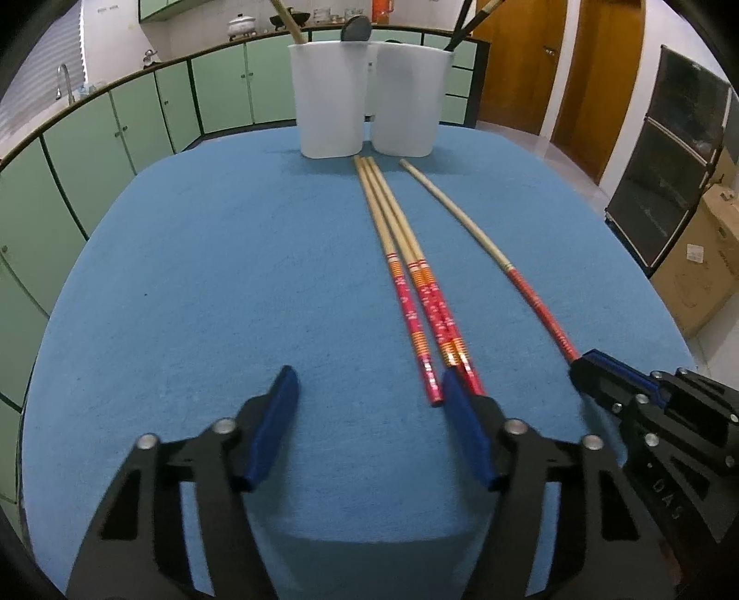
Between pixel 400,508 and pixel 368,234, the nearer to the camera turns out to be pixel 400,508.
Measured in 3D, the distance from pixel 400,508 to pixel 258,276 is 142 mm.
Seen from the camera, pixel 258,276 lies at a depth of 159 mm.
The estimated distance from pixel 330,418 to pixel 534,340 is 114 mm.
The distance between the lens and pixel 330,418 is 112 mm.
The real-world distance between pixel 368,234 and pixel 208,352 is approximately 122 mm.
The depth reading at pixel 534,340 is 137 mm.
